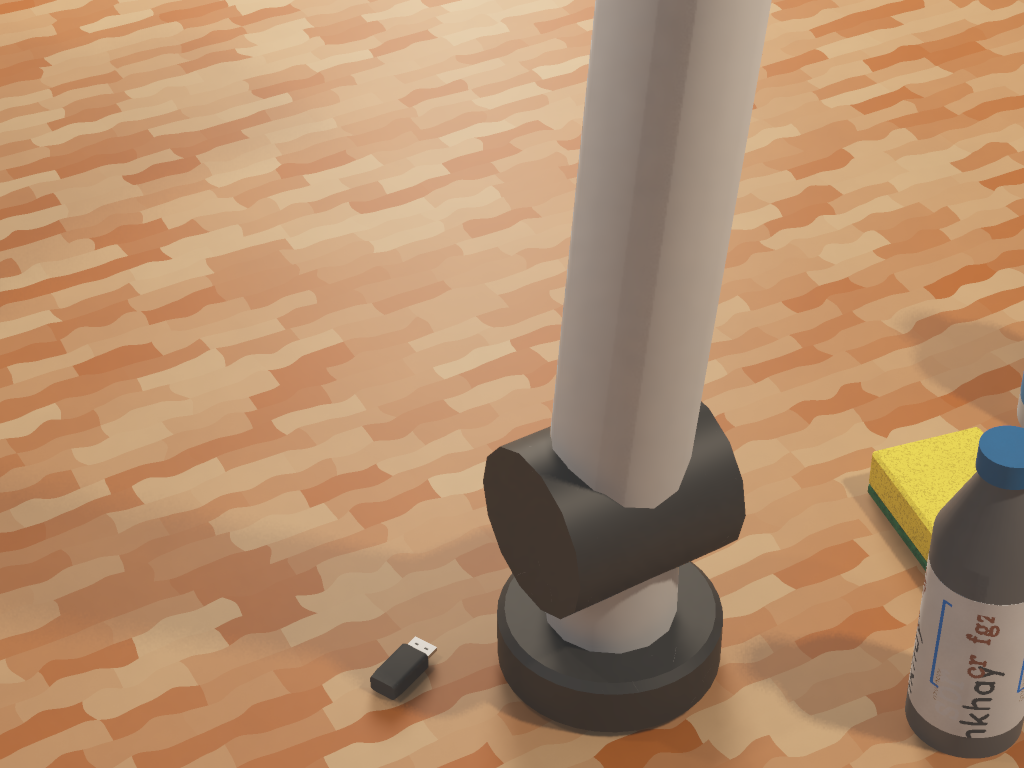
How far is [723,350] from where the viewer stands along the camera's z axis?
50.25 inches

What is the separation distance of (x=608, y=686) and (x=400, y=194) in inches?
20.24

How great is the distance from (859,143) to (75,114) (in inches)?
22.49

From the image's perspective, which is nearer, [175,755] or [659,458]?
[659,458]

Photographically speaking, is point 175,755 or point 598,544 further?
point 175,755

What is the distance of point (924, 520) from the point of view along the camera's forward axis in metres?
1.11

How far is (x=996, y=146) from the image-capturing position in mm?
1462

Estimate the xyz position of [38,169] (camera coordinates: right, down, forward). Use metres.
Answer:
(-0.334, -0.151, 1.450)

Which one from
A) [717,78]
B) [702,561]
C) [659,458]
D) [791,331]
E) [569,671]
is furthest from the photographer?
[791,331]

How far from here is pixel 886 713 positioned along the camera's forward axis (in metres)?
1.04

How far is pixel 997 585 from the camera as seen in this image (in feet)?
3.09

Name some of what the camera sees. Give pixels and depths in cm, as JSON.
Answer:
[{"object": "plug", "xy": [402, 668], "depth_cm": 105.0}]

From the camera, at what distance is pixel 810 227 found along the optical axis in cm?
138.3

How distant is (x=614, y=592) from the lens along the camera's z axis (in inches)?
38.51

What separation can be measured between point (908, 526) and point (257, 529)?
0.36m

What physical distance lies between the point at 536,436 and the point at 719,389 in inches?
11.30

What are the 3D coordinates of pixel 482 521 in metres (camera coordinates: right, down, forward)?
(-0.017, 0.077, 1.154)

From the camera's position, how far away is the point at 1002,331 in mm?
1289
